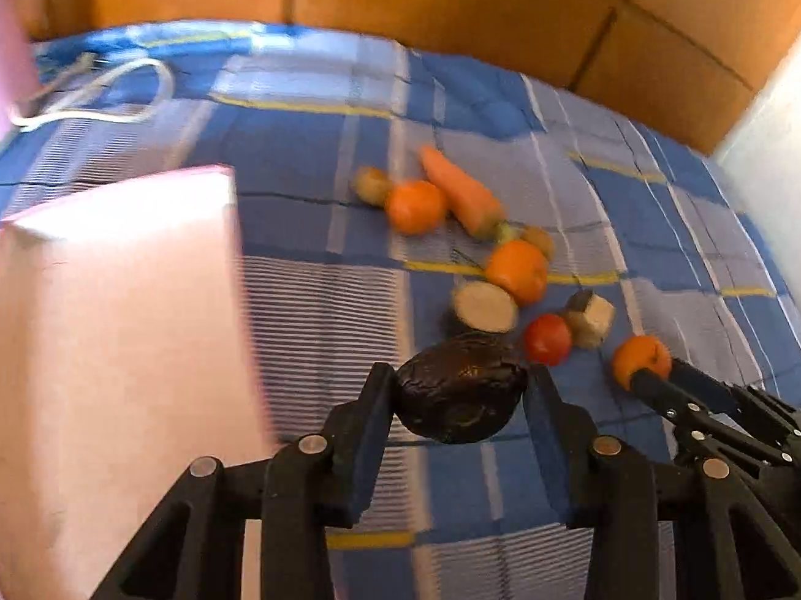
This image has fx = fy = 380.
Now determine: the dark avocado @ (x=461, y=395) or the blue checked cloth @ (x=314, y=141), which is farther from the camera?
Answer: blue checked cloth
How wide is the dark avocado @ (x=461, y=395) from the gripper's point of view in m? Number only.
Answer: 0.043
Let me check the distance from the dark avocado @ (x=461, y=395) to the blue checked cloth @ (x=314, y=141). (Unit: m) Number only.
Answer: 0.238
